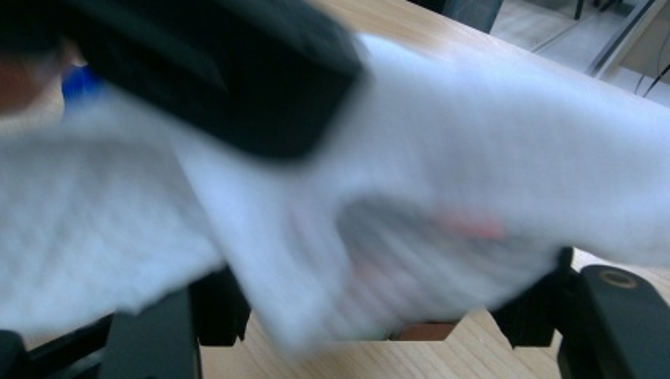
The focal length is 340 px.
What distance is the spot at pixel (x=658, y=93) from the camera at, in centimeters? 120.1 centimetres from the camera.
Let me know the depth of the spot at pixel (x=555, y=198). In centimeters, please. Estimated at 6.3 centimetres.
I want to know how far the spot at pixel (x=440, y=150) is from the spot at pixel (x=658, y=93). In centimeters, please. That's roughly 163.6 centimetres.
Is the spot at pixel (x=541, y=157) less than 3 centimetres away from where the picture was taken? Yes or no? No.
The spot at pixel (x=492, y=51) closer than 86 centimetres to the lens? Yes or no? Yes.
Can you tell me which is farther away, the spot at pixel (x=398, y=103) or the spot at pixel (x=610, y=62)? That's the spot at pixel (x=610, y=62).
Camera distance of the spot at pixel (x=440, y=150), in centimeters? 6.1 centimetres, roughly.
